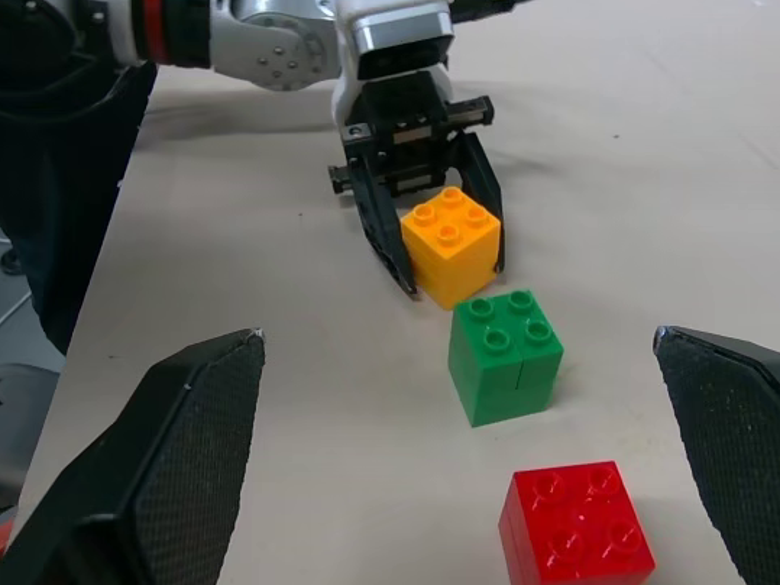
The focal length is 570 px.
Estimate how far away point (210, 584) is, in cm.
7.4
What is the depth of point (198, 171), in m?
0.327
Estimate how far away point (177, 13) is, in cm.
29.0
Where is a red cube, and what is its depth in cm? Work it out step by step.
Position in the image: (578, 537)
Edge pixels: (506, 553), (641, 526)
Size in the image = sqrt((641 - 506)**2 + (553 - 526)**2) = 138 px
True size ~ 4.1 cm
Depth = focal length * true size / size in the image = 570 * 4.1 / 138 = 16.9 cm
